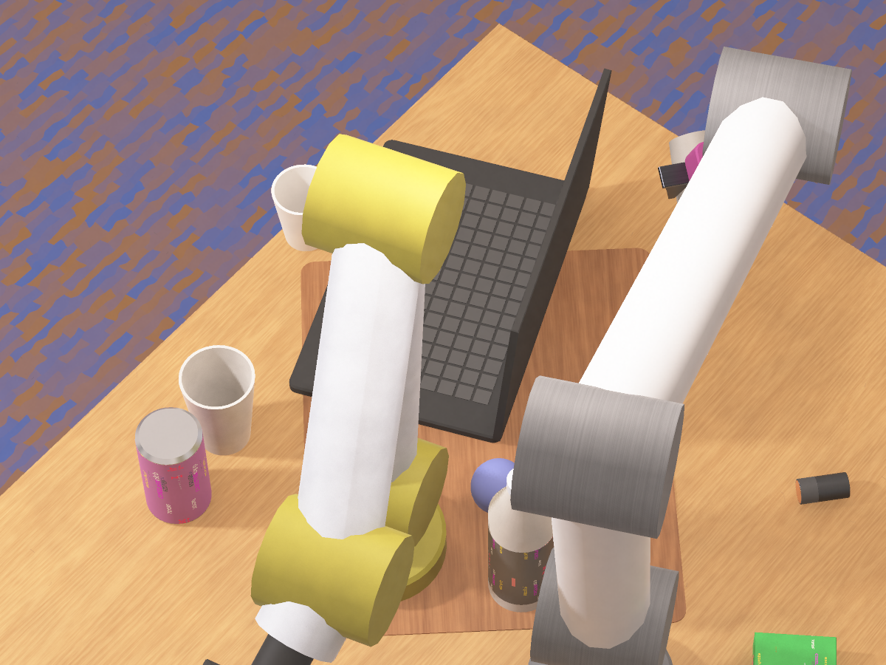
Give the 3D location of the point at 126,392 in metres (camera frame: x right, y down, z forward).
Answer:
(-0.326, 0.062, 3.092)

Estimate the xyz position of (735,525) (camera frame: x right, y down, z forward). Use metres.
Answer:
(0.292, 0.193, 2.994)

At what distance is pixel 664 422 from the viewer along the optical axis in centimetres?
232.1

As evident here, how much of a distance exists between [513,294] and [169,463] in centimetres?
44.3

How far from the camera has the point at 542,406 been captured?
2.331 meters

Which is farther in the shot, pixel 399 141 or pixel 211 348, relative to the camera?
pixel 399 141

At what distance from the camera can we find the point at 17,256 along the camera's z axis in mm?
4103

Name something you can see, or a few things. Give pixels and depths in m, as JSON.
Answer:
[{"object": "cup", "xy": [220, 396], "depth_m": 3.053}, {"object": "battery", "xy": [822, 488], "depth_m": 2.988}]

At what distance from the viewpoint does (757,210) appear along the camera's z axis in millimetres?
2578

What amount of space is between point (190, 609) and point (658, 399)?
752mm

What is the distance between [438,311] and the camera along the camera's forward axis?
3125 mm

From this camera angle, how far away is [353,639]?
258.8 centimetres

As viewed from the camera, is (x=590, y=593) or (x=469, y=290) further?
(x=469, y=290)

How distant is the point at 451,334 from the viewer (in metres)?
3.109

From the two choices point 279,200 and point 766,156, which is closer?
point 766,156

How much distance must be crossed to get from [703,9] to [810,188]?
0.348m

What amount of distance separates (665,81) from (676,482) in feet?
4.388

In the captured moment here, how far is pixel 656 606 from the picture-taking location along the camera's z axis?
8.888 feet
